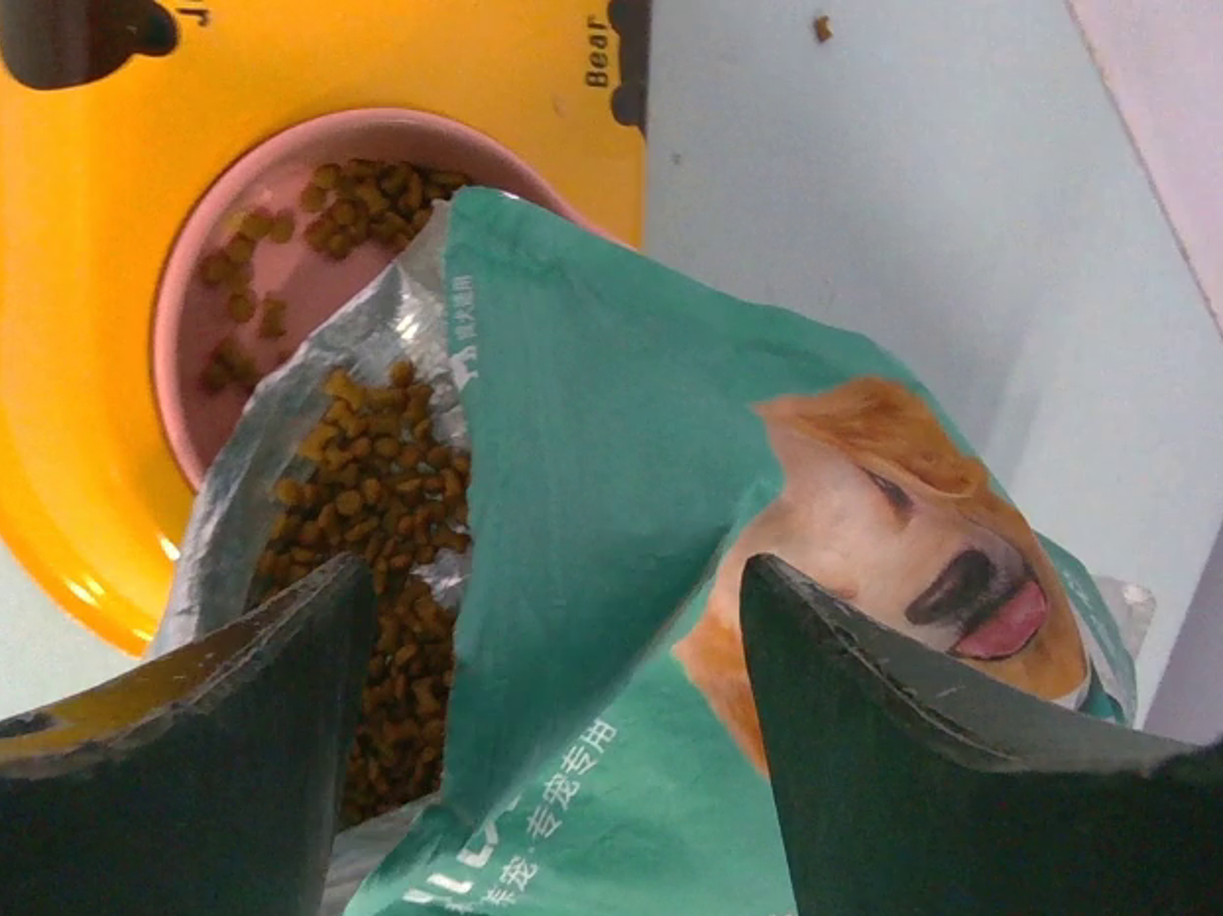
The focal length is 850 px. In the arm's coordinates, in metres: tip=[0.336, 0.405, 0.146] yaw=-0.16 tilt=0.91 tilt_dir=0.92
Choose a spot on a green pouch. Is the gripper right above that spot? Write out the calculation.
Green pouch: at (698, 427)
Where the gripper would land: (553, 574)
Offset right in the picture ~ 0.029 m
Offset up in the picture ~ 0.025 m
Picture right, in the arm's axes = (cos(yaw), sin(yaw)) = (cos(-0.16), sin(-0.16)) = (0.987, -0.159)
Picture up, in the arm's axes = (-sin(yaw), cos(yaw)) = (0.159, 0.987)
Move = offset right * picture right + offset up * picture up = 0.029 * (0.987, -0.159) + 0.025 * (0.159, 0.987) = (0.033, 0.020) m
New position = tip + move = (0.336, 0.405) + (0.033, 0.020) = (0.369, 0.425) m
Distance to move = sqrt(0.033**2 + 0.020**2) = 0.039 m
Lined up (within 0.02 m)? 0.039 >= 0.02, so no
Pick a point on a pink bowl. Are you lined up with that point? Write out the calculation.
Pink bowl: at (303, 276)
Where the gripper would land: (553, 574)
Offset right in the picture ~ -0.012 m
Offset up in the picture ~ 0.063 m
Picture right, in the arm's axes = (cos(yaw), sin(yaw)) = (cos(-0.16), sin(-0.16)) = (0.987, -0.159)
Picture up, in the arm's axes = (-sin(yaw), cos(yaw)) = (0.159, 0.987)
Move = offset right * picture right + offset up * picture up = -0.012 * (0.987, -0.159) + 0.063 * (0.159, 0.987) = (-0.002, 0.064) m
New position = tip + move = (0.336, 0.405) + (-0.002, 0.064) = (0.334, 0.469) m
Distance to move = sqrt((-0.002)**2 + 0.064**2) = 0.064 m
Lined up (within 0.02 m)? 0.064 >= 0.02, so no
